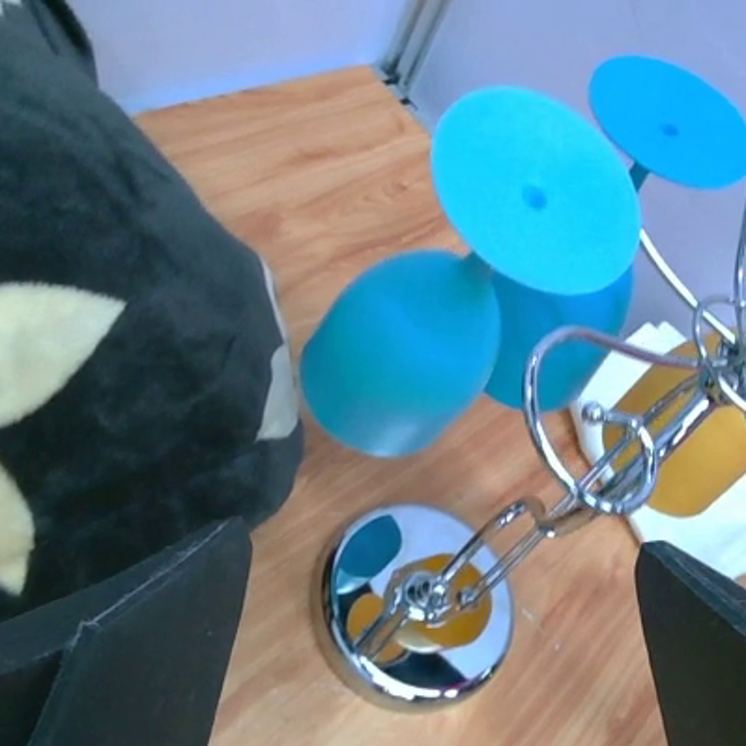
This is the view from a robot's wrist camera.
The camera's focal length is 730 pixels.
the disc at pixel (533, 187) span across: 7.4cm
